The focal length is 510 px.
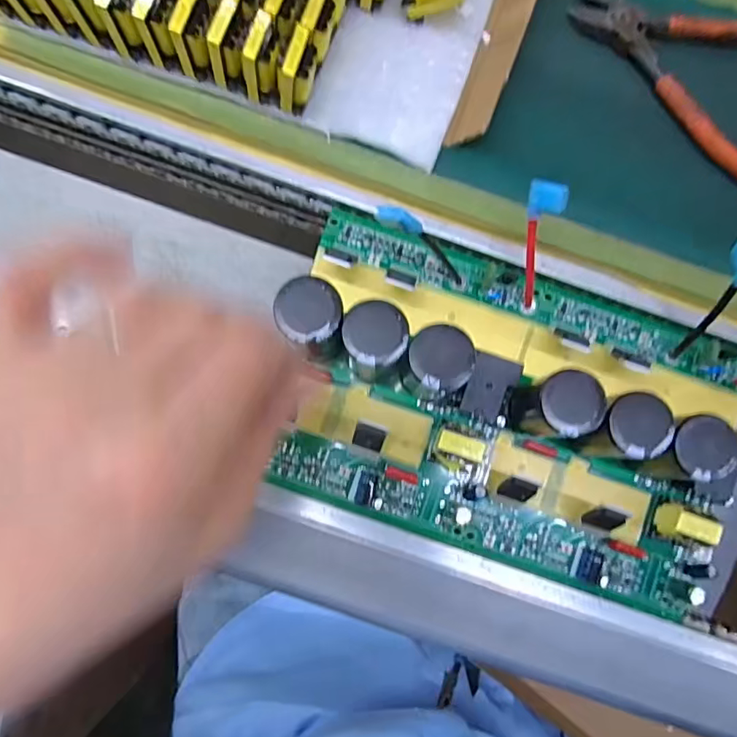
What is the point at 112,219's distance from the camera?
1.289 feet

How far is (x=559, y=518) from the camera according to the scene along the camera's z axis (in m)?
0.259

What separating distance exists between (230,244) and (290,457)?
19.5 centimetres

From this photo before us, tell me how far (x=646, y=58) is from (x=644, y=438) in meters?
0.207

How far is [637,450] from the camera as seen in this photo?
21.3 centimetres

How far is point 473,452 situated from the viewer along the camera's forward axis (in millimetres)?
241

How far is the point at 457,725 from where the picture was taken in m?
0.255

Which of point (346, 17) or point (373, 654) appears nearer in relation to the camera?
point (346, 17)

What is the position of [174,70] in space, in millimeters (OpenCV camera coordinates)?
(-93, -143, 269)

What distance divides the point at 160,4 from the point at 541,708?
0.444m

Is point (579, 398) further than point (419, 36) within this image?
No

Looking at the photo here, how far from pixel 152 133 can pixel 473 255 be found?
0.183 m

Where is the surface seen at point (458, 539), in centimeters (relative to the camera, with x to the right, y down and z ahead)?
(4.7, 9.0, 25.7)

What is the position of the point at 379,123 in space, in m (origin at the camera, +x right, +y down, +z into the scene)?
(0.006, -0.120, 0.269)

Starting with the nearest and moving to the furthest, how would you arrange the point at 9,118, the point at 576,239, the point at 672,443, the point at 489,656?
1. the point at 672,443
2. the point at 489,656
3. the point at 576,239
4. the point at 9,118

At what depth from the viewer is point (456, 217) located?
277mm

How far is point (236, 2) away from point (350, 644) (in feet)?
1.254

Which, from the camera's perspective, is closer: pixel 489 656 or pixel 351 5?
pixel 489 656

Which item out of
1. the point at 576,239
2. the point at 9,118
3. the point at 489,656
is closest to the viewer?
the point at 489,656

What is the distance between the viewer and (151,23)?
0.817 ft

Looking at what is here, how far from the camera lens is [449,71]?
27.5cm

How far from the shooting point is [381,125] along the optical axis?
26.9cm

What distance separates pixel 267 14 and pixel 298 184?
0.072 meters
